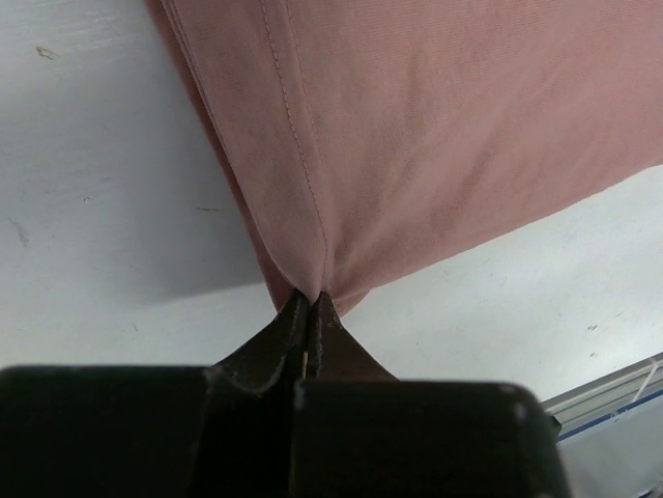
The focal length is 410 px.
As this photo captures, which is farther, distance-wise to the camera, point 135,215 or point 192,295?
point 192,295

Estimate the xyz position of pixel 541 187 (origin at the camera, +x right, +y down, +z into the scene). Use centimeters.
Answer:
(9.3, -2.8, 17.8)

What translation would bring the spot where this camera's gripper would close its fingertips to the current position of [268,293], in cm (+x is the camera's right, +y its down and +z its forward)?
(-1.8, -0.1, 1.2)

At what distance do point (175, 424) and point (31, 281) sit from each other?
125 millimetres

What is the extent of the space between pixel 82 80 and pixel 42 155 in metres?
0.023

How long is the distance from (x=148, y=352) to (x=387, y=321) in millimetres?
107

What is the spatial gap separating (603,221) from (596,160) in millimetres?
45

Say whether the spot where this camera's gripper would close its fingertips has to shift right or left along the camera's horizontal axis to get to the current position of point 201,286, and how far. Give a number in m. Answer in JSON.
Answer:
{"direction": "left", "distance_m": 0.041}

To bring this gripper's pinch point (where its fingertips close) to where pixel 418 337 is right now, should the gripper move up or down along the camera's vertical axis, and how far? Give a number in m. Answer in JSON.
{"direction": "down", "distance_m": 0.028}

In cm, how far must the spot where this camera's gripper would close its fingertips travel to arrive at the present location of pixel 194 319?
4.8

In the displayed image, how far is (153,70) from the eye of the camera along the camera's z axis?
0.340 ft

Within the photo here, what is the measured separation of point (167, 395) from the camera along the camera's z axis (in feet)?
0.107

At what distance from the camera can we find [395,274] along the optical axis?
6.86 inches

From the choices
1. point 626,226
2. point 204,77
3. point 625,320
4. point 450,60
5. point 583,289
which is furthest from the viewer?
point 625,320

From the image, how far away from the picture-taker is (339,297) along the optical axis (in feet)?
0.547

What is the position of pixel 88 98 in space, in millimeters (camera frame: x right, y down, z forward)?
(-62, -39, 102)

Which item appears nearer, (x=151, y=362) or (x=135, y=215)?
(x=135, y=215)

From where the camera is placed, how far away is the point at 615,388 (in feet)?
1.189

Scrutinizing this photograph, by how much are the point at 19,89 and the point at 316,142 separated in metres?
0.078

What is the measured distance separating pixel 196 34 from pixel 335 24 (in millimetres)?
38

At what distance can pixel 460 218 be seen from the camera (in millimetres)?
171

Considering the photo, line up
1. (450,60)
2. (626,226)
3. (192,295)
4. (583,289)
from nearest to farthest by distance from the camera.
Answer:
(450,60) < (192,295) < (626,226) < (583,289)

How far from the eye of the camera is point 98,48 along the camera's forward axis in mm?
97

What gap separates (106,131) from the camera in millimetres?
108

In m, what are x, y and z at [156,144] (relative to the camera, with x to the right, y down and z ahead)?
(-0.049, -0.030, 0.115)

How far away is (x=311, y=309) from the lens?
121 millimetres

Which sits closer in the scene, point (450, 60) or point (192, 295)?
point (450, 60)
